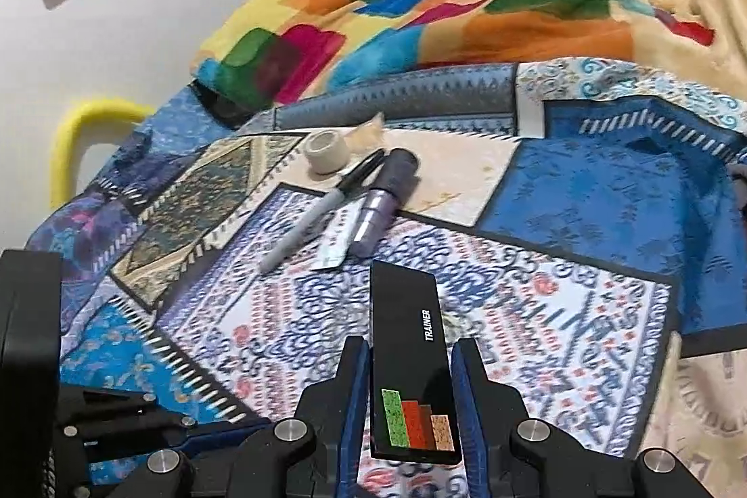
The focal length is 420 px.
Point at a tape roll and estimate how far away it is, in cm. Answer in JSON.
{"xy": [324, 150], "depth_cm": 34.2}
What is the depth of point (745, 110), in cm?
26.6
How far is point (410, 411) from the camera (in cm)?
10.1
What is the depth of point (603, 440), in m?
0.162
